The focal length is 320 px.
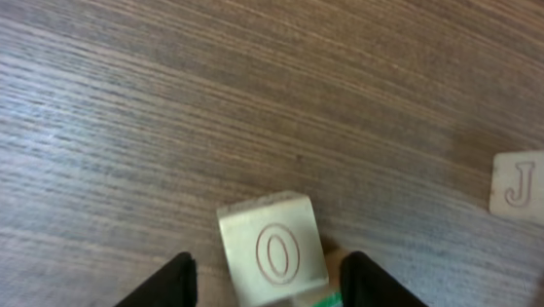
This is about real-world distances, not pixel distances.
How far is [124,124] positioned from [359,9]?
11.7cm

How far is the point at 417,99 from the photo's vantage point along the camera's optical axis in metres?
0.151

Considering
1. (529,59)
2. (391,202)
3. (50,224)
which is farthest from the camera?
(529,59)

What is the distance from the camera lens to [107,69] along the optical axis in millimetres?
126

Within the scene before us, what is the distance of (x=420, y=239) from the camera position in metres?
0.146

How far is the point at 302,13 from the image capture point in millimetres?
143

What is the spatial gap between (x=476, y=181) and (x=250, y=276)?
0.124 metres

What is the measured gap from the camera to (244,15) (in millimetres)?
138

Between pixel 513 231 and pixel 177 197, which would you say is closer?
pixel 177 197

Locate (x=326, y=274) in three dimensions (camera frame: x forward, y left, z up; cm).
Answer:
(10.1, -1.8, -3.9)

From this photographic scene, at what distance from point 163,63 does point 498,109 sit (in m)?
0.164

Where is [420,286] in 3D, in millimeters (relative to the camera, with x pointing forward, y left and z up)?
(145, -69, -62)

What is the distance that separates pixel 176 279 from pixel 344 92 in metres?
0.106

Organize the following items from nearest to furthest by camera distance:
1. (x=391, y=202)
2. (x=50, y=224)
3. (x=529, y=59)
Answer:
(x=50, y=224) < (x=391, y=202) < (x=529, y=59)

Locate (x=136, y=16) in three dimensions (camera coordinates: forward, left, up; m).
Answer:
(0.129, 0.055, 0.056)

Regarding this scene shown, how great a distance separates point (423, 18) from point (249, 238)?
0.137 metres

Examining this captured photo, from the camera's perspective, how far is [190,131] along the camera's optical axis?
0.130 meters

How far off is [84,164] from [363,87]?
0.122 metres

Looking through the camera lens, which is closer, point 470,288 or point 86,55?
point 86,55

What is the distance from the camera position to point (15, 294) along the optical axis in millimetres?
114

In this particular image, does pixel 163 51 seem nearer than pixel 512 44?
Yes

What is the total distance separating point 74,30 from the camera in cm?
12.4

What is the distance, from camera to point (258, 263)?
0.098m
